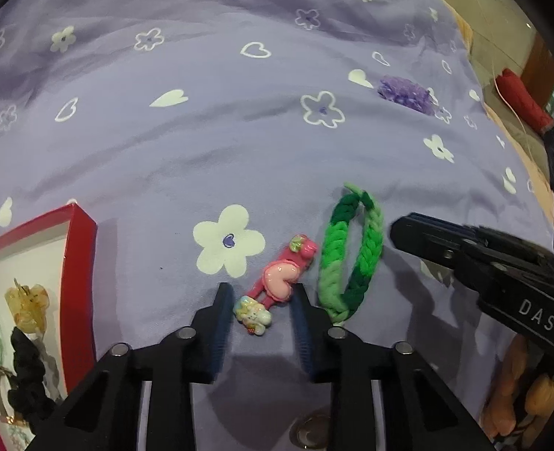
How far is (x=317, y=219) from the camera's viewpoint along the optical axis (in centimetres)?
14.2

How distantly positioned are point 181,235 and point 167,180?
0.144 feet

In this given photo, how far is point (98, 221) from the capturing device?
0.128 metres

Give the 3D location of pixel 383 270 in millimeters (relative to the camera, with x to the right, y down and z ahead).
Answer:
(68, 28, 132)

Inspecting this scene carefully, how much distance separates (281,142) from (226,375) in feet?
0.522

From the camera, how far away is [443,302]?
4.97 inches

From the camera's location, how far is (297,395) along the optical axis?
0.312 feet

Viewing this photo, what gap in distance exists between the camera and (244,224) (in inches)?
5.37

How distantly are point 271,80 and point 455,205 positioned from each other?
21.9 cm

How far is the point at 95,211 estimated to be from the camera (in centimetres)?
13.1

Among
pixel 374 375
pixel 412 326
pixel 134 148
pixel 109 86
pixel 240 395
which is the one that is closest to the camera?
pixel 374 375

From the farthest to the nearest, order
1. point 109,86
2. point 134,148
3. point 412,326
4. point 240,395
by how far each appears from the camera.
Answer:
1. point 109,86
2. point 134,148
3. point 412,326
4. point 240,395

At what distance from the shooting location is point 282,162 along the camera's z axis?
0.159 m

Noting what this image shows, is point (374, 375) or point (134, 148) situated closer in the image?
point (374, 375)

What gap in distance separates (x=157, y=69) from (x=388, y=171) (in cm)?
26.3

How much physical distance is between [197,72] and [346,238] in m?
0.223

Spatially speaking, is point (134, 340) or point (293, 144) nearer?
point (134, 340)

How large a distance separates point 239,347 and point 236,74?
246 mm

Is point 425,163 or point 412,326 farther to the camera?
point 425,163

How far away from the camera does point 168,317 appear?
0.108 m

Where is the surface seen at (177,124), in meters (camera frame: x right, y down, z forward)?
(-0.080, -0.084, 0.163)

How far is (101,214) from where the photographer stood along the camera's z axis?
131 millimetres

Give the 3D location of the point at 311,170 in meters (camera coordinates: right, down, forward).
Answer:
(0.025, -0.039, 0.159)
